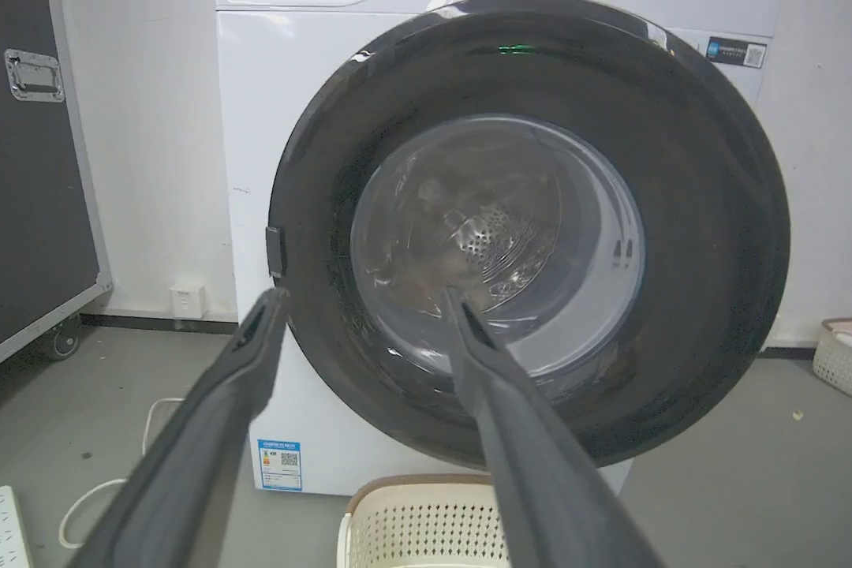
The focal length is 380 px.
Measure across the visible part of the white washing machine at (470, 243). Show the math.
Physical size ~ 57.4 cm
Opposite edges: (233, 248), (788, 238)
Size in the image = sqrt((788 - 233)**2 + (248 - 238)**2) = 555 px
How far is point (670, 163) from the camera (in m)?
0.372
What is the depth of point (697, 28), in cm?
37.9
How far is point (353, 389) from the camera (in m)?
0.506
